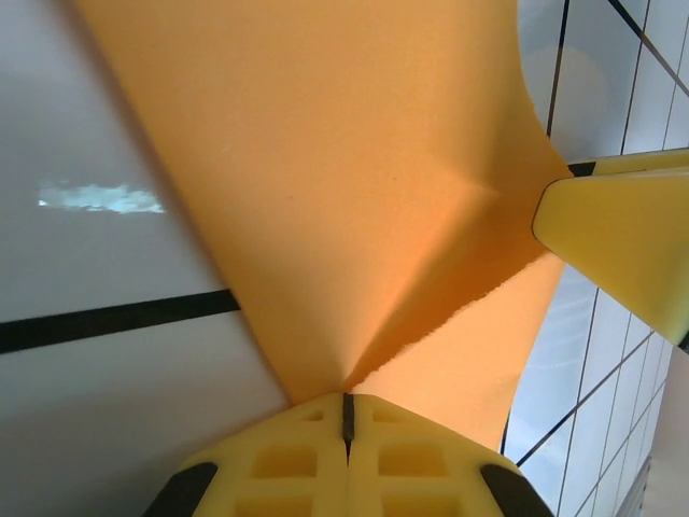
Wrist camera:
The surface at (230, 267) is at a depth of 0.071 m.
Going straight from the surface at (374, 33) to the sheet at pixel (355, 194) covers 0.031 m.
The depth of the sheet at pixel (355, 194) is 0.087 m.
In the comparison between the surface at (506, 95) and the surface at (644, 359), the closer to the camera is the surface at (506, 95).
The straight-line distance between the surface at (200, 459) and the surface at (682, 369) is 0.660 m.
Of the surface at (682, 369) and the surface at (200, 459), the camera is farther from the surface at (682, 369).
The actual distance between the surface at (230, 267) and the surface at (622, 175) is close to 0.088 m.
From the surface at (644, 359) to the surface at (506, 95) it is 0.381 m.
